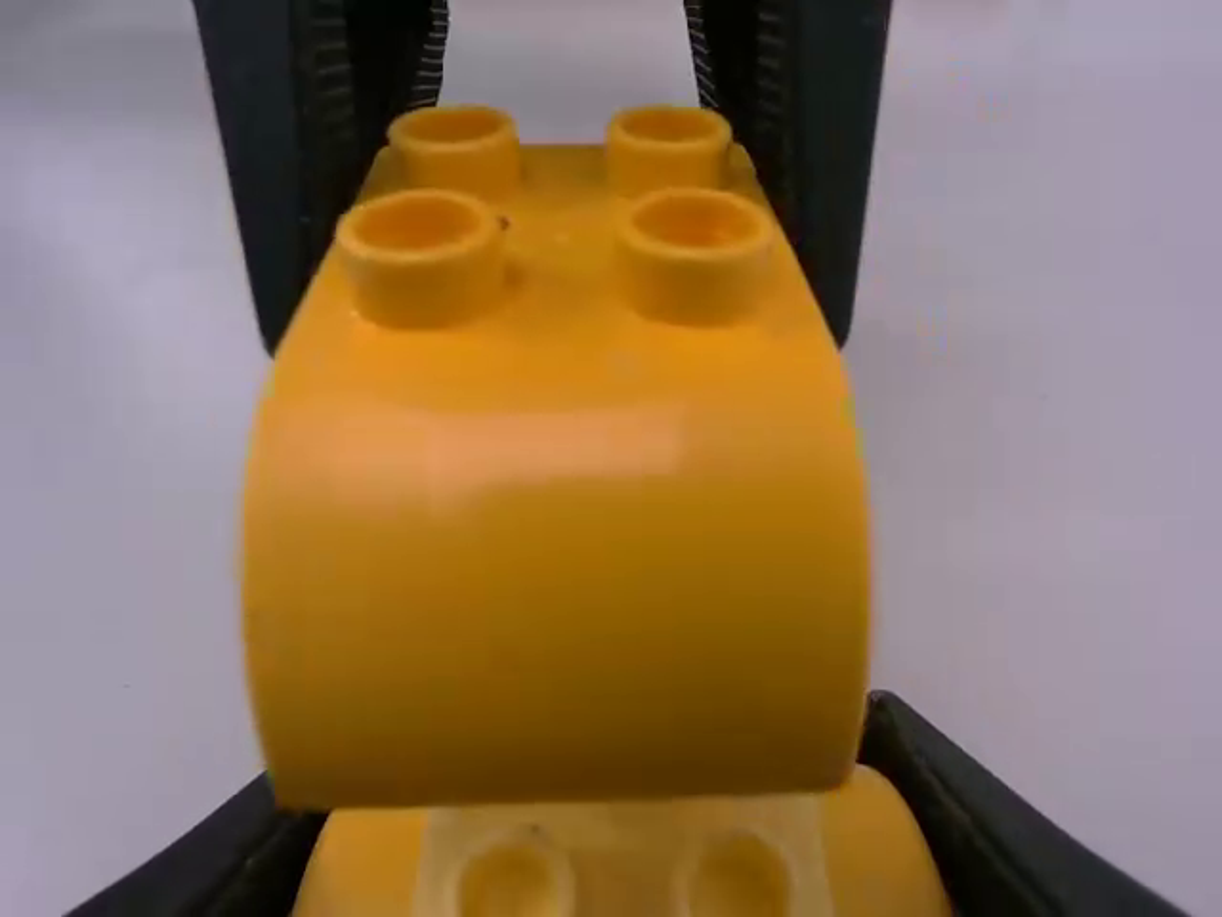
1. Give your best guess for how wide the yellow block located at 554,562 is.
Measured across, the yellow block located at 554,562 comes to 3.3 centimetres.
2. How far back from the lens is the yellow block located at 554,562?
The distance from the camera to the yellow block located at 554,562 is 4.2 centimetres.
